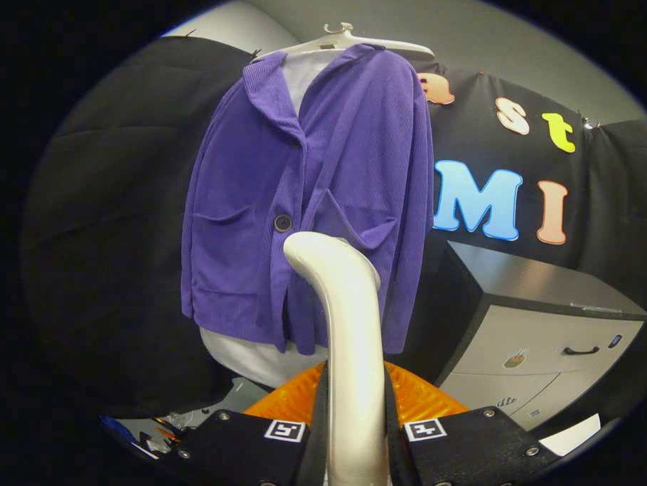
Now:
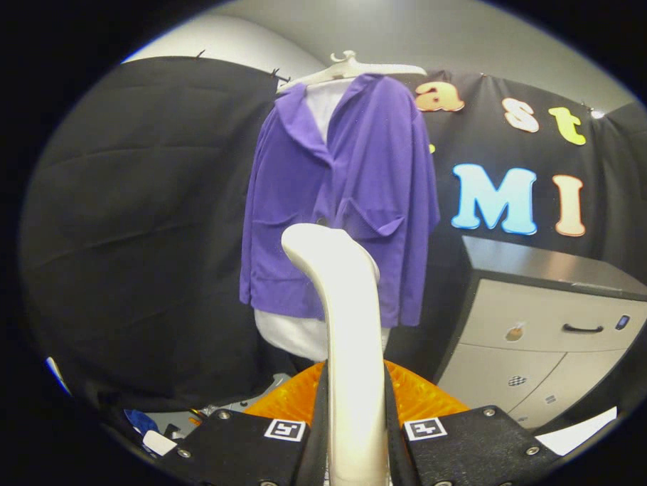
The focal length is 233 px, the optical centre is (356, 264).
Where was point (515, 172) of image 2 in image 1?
[501, 174]
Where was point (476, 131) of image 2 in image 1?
[463, 128]
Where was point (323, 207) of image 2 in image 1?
[285, 200]
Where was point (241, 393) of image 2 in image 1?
[202, 400]
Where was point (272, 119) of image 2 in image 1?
[236, 89]
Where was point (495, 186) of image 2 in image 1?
[479, 187]
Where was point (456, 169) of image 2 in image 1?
[438, 165]
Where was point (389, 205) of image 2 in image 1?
[377, 203]
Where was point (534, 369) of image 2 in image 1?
[526, 390]
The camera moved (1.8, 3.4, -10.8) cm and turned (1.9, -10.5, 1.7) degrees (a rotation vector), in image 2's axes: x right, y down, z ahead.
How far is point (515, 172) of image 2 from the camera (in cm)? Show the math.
In image 1: (501, 174)
Lens distortion: too large to triangulate
Estimated depth ≈ 71.7 cm
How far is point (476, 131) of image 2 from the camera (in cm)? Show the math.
In image 1: (463, 128)
Lens distortion: too large to triangulate
Estimated depth ≈ 74.6 cm
